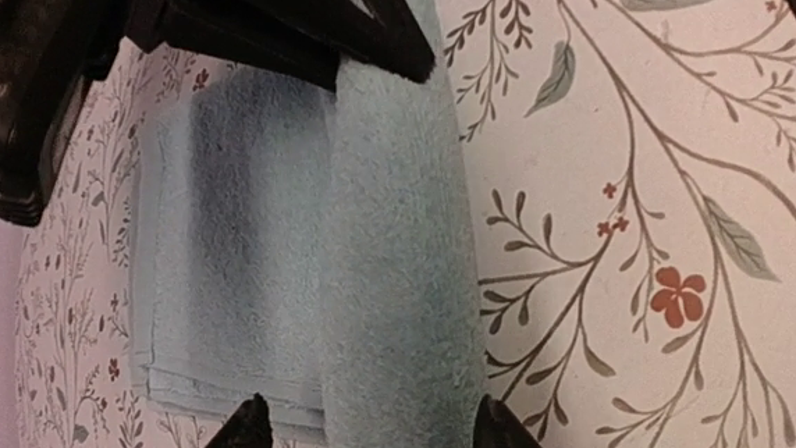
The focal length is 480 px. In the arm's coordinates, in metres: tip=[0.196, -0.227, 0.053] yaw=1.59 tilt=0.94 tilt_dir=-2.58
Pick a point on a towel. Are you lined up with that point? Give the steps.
Towel: pixel (380, 376)
Spot straight below the gripper: (409, 413)
Gap right in the picture ≈ -0.006 m
Gap up in the picture ≈ 0.010 m
Picture right, in the arm's axes = (cos(yaw), sin(yaw)) = (cos(1.59), sin(1.59)) = (-0.019, 1.000)
Picture up, in the arm's axes = (-sin(yaw), cos(yaw)) = (-1.000, -0.019)
Move = gap right · picture right + gap up · picture up = -0.006 · (-0.019, 1.000) + 0.010 · (-1.000, -0.019) = (-0.010, -0.006) m
Target = tip + move = (0.196, -0.227) + (-0.010, -0.006) = (0.186, -0.233) m
Length of the move = √((-0.010)² + (-0.006)²) = 0.012 m
Lined up (within 0.02 m)? 0.012 < 0.02, so yes
